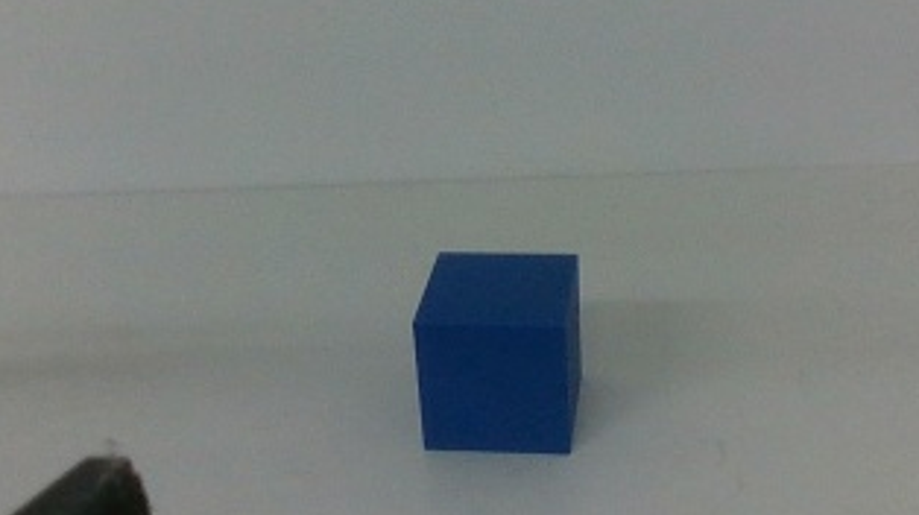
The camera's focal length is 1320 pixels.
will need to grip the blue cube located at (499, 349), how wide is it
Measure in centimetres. 5.2 cm
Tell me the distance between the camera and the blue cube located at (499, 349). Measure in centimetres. 42.4 cm
